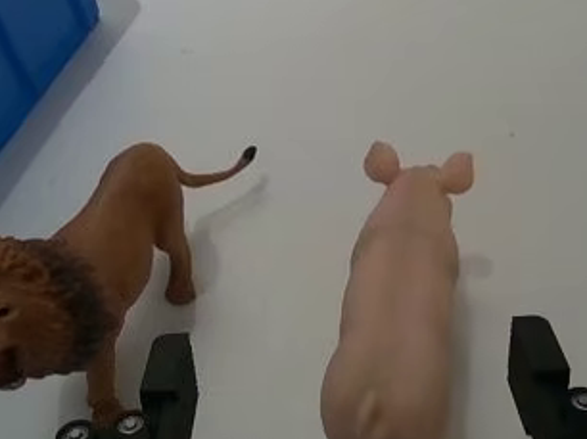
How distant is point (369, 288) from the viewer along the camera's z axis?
0.186m

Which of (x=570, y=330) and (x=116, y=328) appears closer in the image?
(x=116, y=328)

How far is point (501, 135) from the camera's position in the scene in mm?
272

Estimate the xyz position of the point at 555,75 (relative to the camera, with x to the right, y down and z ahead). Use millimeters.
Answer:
(103, -56, 288)

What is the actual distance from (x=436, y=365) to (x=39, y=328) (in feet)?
0.289

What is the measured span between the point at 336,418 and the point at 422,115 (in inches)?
5.76

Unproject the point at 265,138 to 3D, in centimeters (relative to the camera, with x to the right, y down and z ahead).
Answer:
(-1.0, -3.1, 28.4)

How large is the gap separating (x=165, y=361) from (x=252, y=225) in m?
0.099

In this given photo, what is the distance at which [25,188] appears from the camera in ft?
0.924

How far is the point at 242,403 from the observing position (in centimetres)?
21.9

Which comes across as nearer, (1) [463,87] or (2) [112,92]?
(1) [463,87]

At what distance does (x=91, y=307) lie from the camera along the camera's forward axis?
179mm

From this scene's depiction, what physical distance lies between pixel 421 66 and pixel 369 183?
0.066 m

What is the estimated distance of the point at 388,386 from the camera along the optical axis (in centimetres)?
16.8

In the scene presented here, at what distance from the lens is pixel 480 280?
0.771 ft

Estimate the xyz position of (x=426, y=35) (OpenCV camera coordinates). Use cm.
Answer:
(5.6, -7.8, 31.3)

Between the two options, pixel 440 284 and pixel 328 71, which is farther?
pixel 328 71

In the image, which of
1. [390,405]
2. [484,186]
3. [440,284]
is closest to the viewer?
[390,405]

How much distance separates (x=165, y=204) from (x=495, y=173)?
0.378 feet

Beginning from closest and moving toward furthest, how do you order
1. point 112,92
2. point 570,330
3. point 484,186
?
point 570,330 → point 484,186 → point 112,92

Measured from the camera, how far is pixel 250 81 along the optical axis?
1.004ft

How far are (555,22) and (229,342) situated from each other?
0.193m

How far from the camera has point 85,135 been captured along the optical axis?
0.972ft
